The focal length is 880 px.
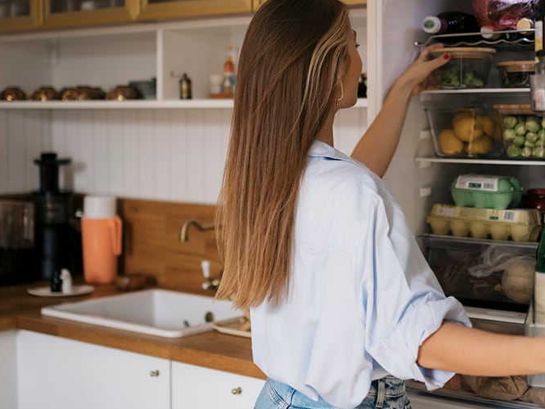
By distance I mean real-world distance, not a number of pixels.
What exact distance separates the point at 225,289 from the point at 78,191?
1.90 metres

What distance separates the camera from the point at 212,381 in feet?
7.09

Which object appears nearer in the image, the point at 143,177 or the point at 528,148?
the point at 528,148

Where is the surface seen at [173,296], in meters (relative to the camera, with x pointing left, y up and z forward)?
(0.32, -0.30, 2.89)

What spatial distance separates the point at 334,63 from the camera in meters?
1.39

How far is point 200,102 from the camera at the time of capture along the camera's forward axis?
2.54 metres

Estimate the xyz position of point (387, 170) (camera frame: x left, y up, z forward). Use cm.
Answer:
(-24, 7, 183)

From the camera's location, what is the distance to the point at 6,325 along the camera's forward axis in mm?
2537

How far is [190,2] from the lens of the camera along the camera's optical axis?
8.07 ft

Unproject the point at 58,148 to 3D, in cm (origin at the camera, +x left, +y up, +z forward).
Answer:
(80, 21, 333)

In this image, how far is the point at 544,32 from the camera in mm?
1251

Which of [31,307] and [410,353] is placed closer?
[410,353]

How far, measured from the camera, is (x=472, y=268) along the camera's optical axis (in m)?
1.91

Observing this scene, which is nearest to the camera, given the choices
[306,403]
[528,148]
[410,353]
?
[410,353]

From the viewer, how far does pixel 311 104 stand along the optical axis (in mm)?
1374

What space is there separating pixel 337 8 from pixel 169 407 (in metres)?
1.23

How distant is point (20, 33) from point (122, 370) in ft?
4.20

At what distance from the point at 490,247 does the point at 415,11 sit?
55 cm

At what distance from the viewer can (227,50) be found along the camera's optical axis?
2756mm

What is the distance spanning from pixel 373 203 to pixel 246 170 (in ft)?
0.72

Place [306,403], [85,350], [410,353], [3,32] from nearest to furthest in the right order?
[410,353]
[306,403]
[85,350]
[3,32]

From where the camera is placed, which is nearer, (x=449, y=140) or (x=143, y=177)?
(x=449, y=140)

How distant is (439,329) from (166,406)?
3.93ft
